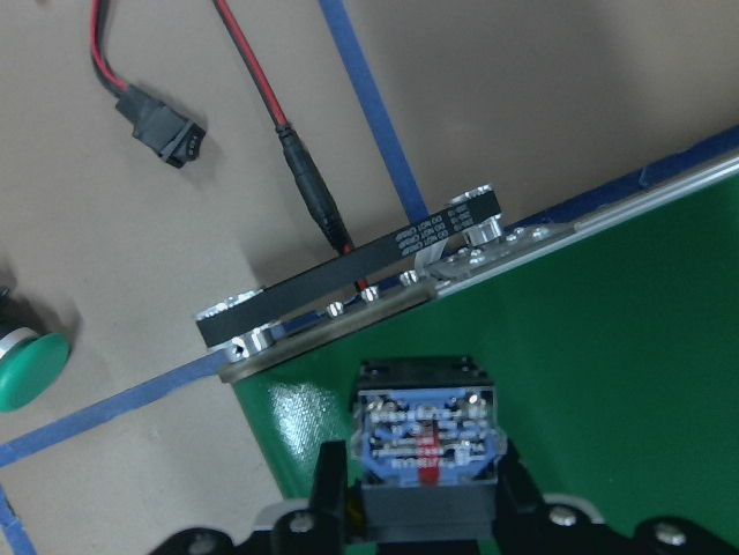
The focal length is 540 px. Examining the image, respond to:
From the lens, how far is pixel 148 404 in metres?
0.254

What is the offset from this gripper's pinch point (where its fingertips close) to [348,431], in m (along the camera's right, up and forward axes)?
(-0.021, 0.004, 0.028)

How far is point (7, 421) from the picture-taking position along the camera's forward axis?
9.93 inches

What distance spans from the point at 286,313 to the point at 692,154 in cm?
20.7

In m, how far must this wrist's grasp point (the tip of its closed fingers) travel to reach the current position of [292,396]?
0.050

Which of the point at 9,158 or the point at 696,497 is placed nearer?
the point at 696,497

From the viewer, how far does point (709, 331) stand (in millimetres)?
191

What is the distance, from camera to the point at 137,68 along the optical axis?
9.42 inches

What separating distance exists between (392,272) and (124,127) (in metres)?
0.141

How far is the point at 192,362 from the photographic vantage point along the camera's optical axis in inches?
9.97

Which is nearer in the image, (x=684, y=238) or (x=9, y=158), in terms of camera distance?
(x=684, y=238)

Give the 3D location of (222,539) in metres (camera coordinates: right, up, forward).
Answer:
(-0.030, -0.052, 0.106)

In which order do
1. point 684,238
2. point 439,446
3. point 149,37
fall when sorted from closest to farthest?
point 439,446, point 684,238, point 149,37

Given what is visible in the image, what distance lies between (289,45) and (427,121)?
0.234 feet

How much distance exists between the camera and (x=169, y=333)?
251 millimetres

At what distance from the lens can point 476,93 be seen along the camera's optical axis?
24.8 centimetres

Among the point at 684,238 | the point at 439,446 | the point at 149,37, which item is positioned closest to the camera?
the point at 439,446

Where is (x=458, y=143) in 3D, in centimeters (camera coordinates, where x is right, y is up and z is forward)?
(4.0, 6.3, 24.9)

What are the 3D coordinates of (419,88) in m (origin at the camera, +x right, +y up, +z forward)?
(0.022, 0.088, 0.246)

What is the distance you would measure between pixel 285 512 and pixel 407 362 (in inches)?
2.06

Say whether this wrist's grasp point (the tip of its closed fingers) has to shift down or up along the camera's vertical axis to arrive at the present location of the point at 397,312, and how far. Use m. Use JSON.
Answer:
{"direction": "up", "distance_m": 0.046}

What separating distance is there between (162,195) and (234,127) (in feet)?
0.150

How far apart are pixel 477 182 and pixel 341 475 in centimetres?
16.2

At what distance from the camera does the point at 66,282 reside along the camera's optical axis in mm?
247

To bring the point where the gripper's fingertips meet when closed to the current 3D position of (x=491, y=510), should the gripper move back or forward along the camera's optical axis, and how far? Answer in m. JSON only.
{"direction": "back", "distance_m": 0.033}

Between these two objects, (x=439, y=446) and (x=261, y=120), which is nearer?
(x=439, y=446)

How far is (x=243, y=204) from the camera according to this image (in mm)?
247
